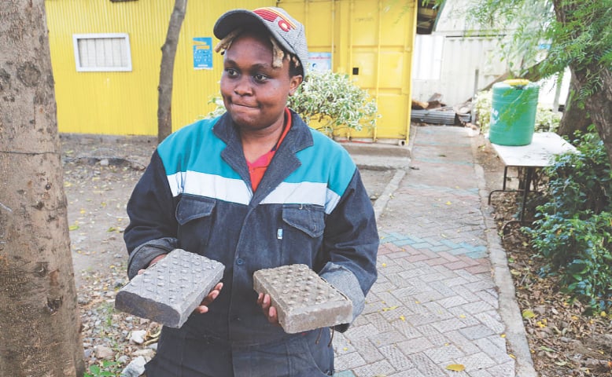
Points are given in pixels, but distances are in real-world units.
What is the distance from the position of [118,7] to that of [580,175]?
10.1 m

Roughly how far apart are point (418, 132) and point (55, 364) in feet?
41.2

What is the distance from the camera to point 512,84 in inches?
269

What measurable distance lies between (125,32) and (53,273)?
32.3 feet

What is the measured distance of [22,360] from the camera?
2277 millimetres

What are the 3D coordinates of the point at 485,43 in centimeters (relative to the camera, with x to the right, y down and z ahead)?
(609, -492, 1570)

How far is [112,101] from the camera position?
11297mm

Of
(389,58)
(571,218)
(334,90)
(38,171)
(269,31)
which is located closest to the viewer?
(269,31)

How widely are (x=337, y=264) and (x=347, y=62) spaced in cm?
839

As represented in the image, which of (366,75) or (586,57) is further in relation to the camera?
(366,75)

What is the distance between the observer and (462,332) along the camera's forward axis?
145 inches

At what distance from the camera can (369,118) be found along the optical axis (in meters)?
8.70

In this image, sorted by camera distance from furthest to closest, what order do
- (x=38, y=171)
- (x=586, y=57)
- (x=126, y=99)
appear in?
(x=126, y=99), (x=586, y=57), (x=38, y=171)

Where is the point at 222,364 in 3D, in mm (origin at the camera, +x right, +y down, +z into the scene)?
(-295, 618, 1630)

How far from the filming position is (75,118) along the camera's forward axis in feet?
38.5

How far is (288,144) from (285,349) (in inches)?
29.1

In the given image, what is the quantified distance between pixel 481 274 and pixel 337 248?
348 cm

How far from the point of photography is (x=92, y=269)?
4770 mm

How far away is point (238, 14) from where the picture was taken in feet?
4.93

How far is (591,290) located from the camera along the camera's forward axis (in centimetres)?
386

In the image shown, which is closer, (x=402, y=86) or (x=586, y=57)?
(x=586, y=57)

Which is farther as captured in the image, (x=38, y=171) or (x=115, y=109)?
(x=115, y=109)

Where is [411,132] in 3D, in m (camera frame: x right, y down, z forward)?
(3.00, -1.60, 13.15)
